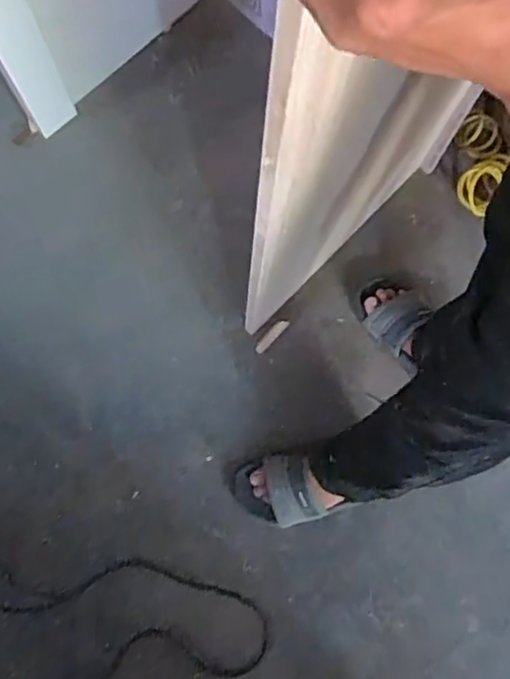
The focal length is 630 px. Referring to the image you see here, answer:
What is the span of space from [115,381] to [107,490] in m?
0.186

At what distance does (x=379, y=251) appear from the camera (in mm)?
1155

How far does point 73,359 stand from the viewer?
3.682ft

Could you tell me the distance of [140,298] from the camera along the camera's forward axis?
3.742ft

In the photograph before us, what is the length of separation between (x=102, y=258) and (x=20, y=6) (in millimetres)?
446

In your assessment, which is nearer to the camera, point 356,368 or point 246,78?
point 356,368

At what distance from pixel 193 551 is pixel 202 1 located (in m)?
1.043

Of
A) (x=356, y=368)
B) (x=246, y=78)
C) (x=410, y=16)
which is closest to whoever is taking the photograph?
(x=410, y=16)

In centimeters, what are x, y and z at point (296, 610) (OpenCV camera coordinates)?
(6.6, 43.8, 102.0)

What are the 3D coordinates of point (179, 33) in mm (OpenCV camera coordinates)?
(-150, -609, 1254)

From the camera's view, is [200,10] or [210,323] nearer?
[210,323]

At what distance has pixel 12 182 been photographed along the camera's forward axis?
3.924 ft

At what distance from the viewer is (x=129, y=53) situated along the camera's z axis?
4.073 feet

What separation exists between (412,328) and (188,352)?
39.4 cm

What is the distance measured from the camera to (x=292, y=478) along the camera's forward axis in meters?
1.047

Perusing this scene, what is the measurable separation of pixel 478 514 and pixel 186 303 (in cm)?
63.6

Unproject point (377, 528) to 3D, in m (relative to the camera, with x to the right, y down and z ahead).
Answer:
(0.211, 0.327, 1.088)

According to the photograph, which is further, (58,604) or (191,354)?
(191,354)

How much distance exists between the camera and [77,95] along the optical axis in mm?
1215

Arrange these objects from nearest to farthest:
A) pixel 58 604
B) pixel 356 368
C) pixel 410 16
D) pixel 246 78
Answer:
pixel 410 16 → pixel 58 604 → pixel 356 368 → pixel 246 78

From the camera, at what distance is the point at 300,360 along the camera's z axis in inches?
43.78

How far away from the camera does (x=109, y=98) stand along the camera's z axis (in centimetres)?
123.6

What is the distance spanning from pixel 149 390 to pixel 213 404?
0.116 metres
